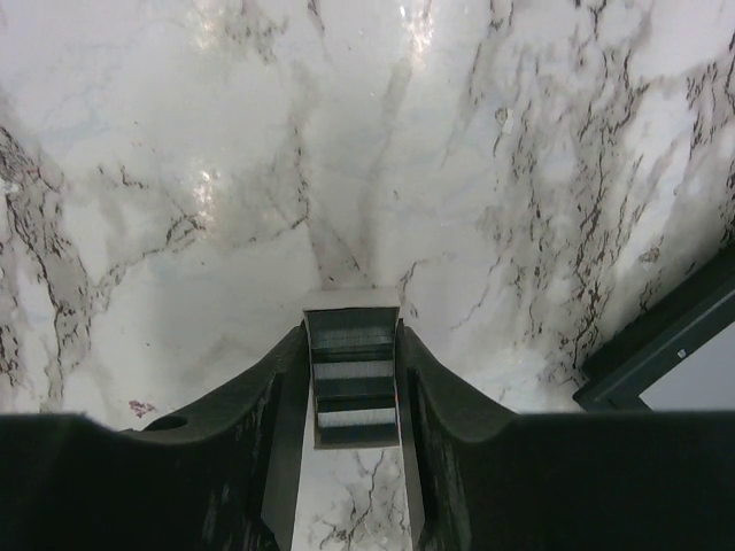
the spot at pixel (564, 237) depth estimate:
5.7 inches
the spot at pixel (436, 126) distance from lens:
5.2 inches
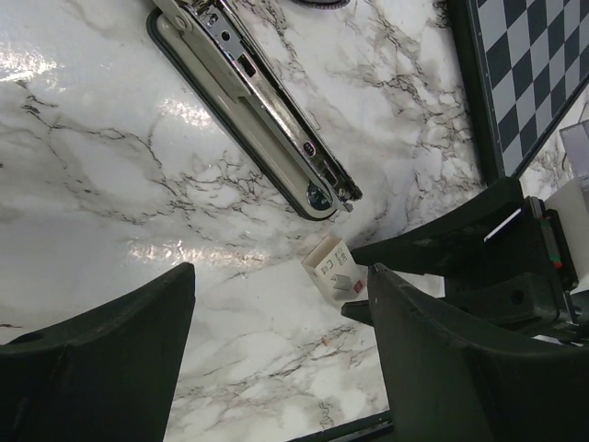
the spot at pixel (294, 221) depth estimate:
9.8 inches
the spot at pixel (539, 331) distance from lens:
7.2 inches
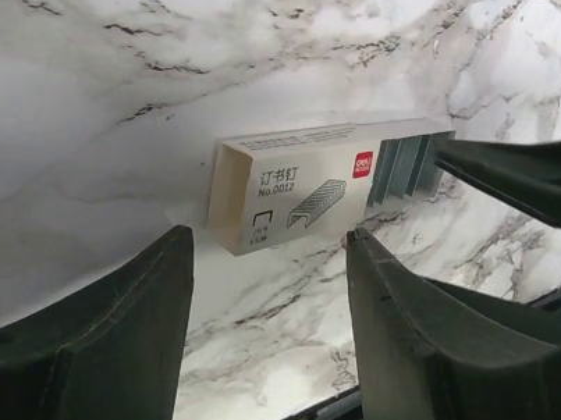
the spot at pixel (319, 301) depth estimate:
8.9 inches
the spot at pixel (53, 25) distance from lens:
4.3 inches
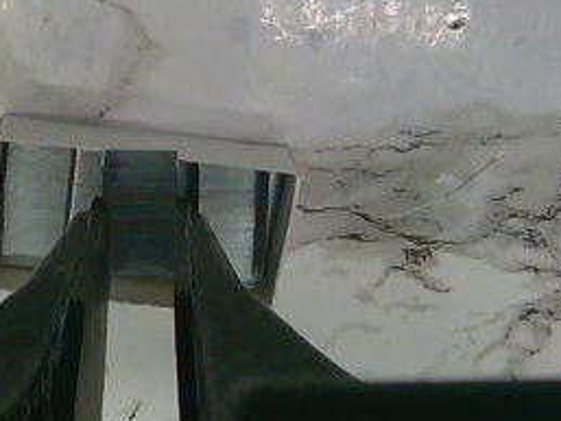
the spot at pixel (27, 107) depth estimate:
5.9 inches
the spot at pixel (332, 145) distance from lens:
6.4 inches
